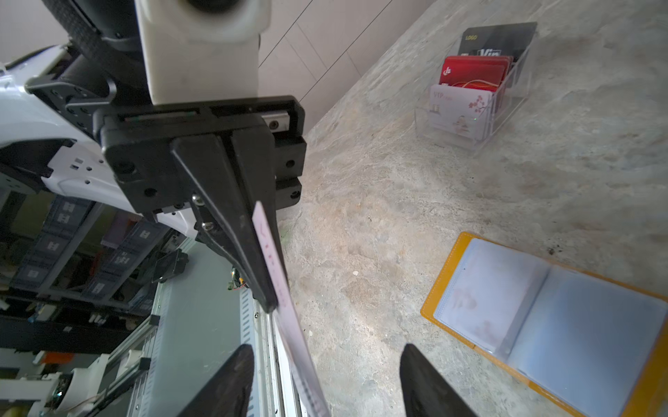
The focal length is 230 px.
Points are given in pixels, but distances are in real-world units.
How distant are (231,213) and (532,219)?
29.6cm

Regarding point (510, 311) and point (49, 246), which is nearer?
point (510, 311)

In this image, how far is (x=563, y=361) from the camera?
7.37 inches

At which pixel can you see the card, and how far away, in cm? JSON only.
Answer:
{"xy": [300, 343], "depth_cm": 9.5}

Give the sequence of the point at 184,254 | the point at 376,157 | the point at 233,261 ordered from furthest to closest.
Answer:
the point at 184,254 → the point at 376,157 → the point at 233,261

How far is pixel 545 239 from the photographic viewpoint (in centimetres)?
23.2

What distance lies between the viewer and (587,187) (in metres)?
0.228

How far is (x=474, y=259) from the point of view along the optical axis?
0.253 meters

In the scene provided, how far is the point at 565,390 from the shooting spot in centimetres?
18.0

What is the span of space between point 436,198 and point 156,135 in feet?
1.039

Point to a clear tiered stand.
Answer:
(473, 90)

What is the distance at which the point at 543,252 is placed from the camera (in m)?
0.228

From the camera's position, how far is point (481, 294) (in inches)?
9.32

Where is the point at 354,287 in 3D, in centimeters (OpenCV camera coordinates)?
(4.7, 8.7, 34.4)

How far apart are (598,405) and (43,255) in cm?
312.1

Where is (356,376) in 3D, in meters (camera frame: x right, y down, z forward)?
(0.043, 0.176, 0.290)

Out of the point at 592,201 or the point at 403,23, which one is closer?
the point at 592,201

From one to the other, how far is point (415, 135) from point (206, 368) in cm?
56.7

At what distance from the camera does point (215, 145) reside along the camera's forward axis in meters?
0.107
